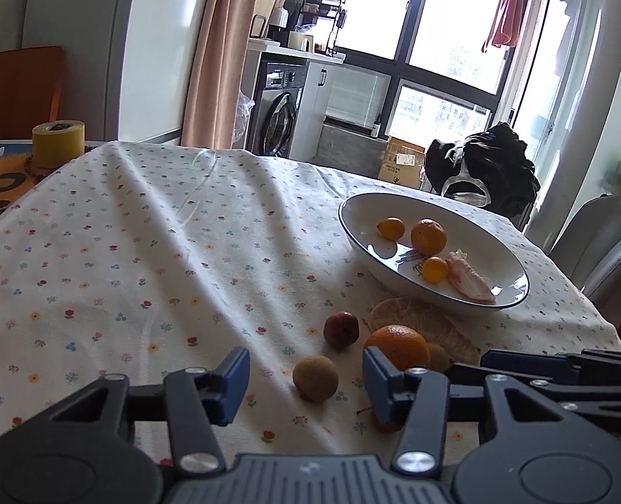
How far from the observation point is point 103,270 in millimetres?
257

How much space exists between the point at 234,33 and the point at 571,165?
4.323ft

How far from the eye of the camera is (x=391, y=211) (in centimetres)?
42.4

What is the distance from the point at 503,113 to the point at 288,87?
5.329 ft

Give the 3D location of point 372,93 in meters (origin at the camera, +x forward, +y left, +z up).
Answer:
(2.770, -0.503, 1.286)

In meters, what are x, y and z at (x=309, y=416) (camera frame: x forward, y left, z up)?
(0.192, 0.000, -0.092)

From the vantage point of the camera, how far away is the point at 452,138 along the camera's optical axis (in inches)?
105.99

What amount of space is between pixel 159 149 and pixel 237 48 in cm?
87.1

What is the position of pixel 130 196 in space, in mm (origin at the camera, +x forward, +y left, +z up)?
(355, 190, 61)

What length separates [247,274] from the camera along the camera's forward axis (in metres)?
0.301

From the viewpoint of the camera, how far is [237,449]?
6.68 inches

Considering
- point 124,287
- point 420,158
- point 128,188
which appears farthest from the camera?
point 420,158

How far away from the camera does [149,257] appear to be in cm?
28.5

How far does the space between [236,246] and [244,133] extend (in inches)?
56.06

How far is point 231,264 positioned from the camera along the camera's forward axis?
1.014 feet

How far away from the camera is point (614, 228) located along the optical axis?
923mm

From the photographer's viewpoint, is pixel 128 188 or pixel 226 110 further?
pixel 226 110

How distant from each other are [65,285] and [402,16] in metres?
3.000

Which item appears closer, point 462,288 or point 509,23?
point 462,288

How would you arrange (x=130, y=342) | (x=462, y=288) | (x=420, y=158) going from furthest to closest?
(x=420, y=158) → (x=462, y=288) → (x=130, y=342)

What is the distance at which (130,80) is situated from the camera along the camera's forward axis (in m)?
0.850

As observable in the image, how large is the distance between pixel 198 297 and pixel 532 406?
0.733 feet

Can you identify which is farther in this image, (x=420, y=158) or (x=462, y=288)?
(x=420, y=158)
